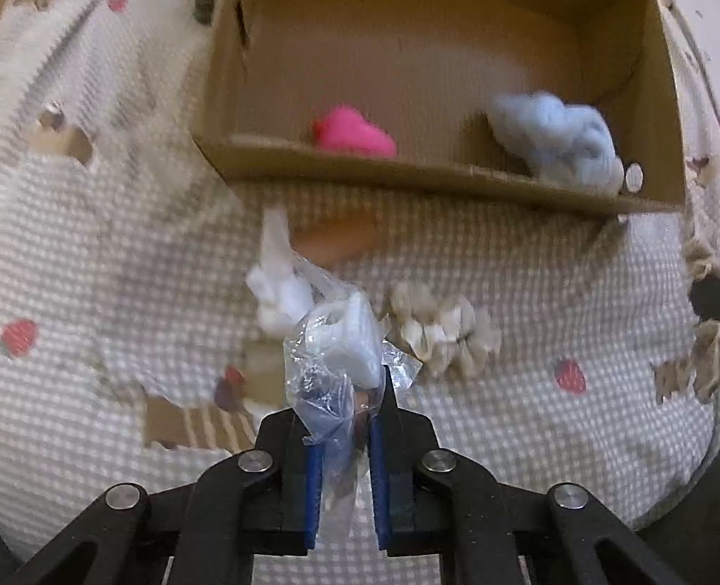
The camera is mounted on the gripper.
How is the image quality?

Somewhat soft and grainy.

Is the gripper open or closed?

Mostly closed, holding something.

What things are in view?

A cardboard box with a pink object and a pale blue fluffy bundle in it, a cream scrunchie, a brown item, a white item, and a clear plastic-wrapped item in a gripper, all over a checked cloth.

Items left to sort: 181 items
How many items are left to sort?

181 items.

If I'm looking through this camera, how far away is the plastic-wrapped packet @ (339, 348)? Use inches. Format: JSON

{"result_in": 4.0}

